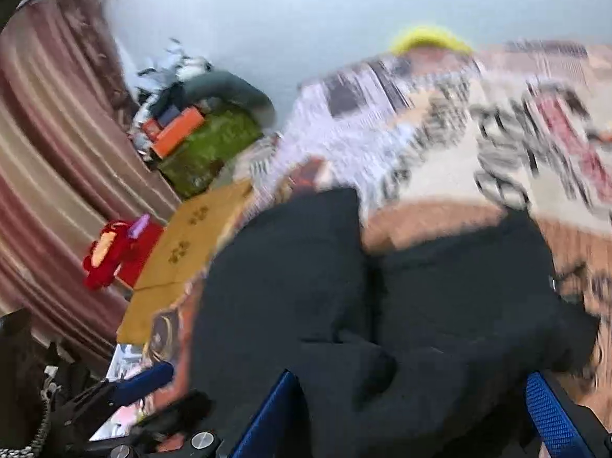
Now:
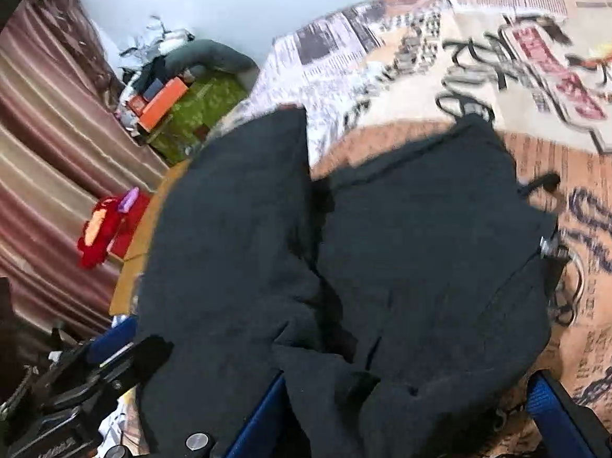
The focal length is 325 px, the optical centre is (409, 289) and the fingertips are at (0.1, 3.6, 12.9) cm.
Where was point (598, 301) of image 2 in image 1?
out of view
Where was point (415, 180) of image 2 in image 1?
[466, 266]
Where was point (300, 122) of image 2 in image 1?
[355, 203]
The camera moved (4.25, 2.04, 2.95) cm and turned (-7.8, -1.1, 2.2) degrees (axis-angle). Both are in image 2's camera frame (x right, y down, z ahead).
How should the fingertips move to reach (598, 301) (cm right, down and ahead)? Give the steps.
In image 1: out of view, so can't triangulate
Depth by eye ≈ 16.1 cm
Right of the camera ≈ 10.7 cm
Down from the camera ≈ 0.7 cm
Offset = (right, down, depth) - fingertips = (10.7, 0.7, 16.1) - (0.1, 3.6, 12.9) = (10.6, -2.9, 3.2) cm
If I closed now, would that point be between the fingertips? no
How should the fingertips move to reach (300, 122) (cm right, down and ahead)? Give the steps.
In image 1: (355, 203)
Lens distortion: too large to triangulate
Depth by eye ≈ 20.4 cm
Right of the camera ≈ -7.9 cm
Down from the camera ≈ -12.2 cm
Offset = (right, down, depth) - fingertips = (-7.9, -12.2, 20.4) - (0.1, 3.6, 12.9) = (-8.0, -15.8, 7.5) cm
If I closed now, would that point be between the fingertips? no
